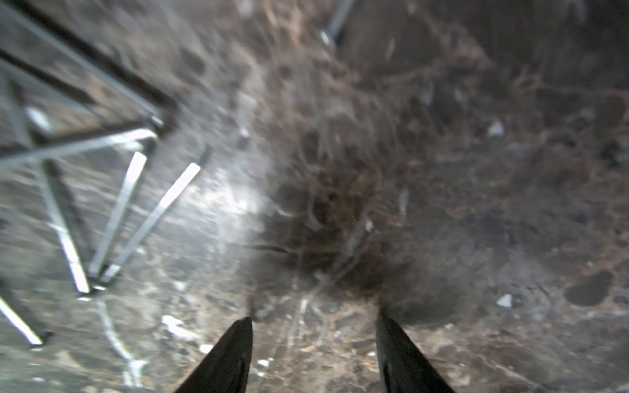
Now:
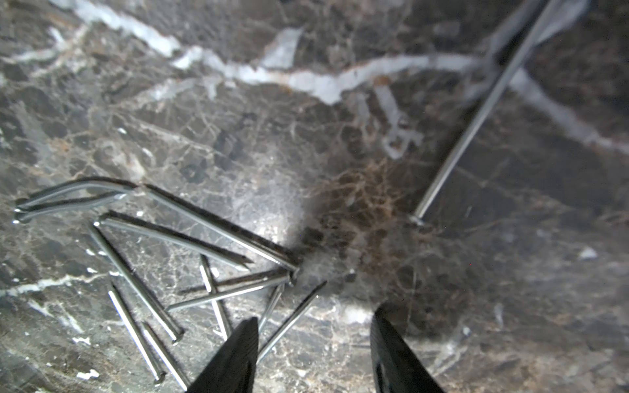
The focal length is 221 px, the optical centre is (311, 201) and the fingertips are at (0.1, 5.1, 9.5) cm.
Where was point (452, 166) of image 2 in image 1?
out of view
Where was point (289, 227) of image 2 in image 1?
[152, 41]
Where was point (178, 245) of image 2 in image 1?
out of view
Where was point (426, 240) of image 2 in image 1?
[338, 91]
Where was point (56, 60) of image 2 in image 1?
out of view
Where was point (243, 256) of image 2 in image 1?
[81, 90]
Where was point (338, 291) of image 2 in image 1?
[226, 164]
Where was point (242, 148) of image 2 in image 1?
out of view
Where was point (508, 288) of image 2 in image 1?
[417, 169]
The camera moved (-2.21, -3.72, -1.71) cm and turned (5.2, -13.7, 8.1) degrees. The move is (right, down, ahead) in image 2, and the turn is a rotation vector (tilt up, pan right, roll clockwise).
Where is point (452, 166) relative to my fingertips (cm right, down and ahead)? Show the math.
Same point in image 1: out of view, so can't triangulate
Depth by eye: about 6.7 cm
Right of the camera = (x - centre x) * depth / focal length = (452 - 311) * 6.7 / 221 = 4.3 cm
Down from the camera = (y - centre y) * depth / focal length = (166 - 201) * 6.7 / 221 = -1.1 cm
From the fingertips = (right, down, depth) - fingertips = (4.3, -1.1, 6.7) - (0.1, 5.1, 9.5) = (4.2, -6.2, -2.8) cm
Between the fingers? no
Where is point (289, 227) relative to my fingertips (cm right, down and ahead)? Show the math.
Same point in image 1: (152, 41)
Lens distortion: small
Corrected for the turn = (152, 41) rotated by (-5.2, 13.7, -8.1) degrees = (212, 104)
Disparity in y = 104 - 227 = -123 px
Pixels from centre = 104 - 201 = -97 px
Depth = (focal length * move down - pixels from centre * move ahead) / disparity = (221 * (-3.72) - (-97) * (-1.71)) / (-123) = (-822.12 - 165.87) / (-123) = -987.99 / (-123) = 8.0 cm
Right of the camera = (x - centre x) * depth / focal length = (289 - 311) * 8.0 / 221 = -0.8 cm
Down from the camera = (y - centre y) * depth / focal length = (227 - 201) * 8.0 / 221 = 0.9 cm
From the fingertips = (right, down, depth) - fingertips = (-0.8, 0.9, 8.0) - (0.1, 5.1, 9.5) = (-0.9, -4.2, -1.5) cm
Between the fingers? no
